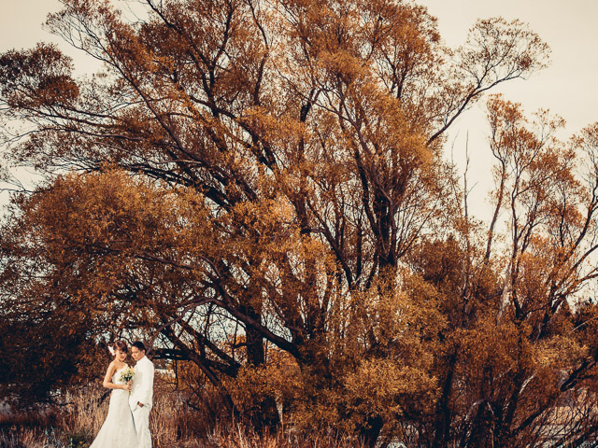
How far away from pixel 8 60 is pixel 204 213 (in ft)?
20.8

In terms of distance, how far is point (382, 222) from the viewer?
15656 millimetres

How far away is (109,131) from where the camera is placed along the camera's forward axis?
1573 centimetres

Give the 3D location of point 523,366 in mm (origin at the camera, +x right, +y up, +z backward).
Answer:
(4639, -2942, -13424)

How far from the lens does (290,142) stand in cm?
1505

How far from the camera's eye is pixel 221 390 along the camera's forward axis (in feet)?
45.3

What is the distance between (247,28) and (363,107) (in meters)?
3.77

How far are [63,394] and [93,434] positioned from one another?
1058 millimetres

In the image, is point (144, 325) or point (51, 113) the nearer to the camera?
point (144, 325)

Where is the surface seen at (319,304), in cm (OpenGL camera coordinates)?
(43, -171, -1395)

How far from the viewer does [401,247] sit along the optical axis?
1595 centimetres

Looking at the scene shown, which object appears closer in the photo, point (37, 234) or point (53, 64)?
point (37, 234)

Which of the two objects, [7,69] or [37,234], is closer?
[37,234]

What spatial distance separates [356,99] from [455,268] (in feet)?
15.6

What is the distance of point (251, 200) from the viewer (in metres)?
14.6

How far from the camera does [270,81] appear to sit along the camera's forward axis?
656 inches

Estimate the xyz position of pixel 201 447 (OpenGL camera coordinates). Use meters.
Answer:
(-1.78, -4.08, -12.02)

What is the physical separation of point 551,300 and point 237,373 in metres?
7.29

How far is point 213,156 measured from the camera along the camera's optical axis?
1522 cm

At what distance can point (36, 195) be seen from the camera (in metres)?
14.1

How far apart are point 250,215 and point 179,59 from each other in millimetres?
5317
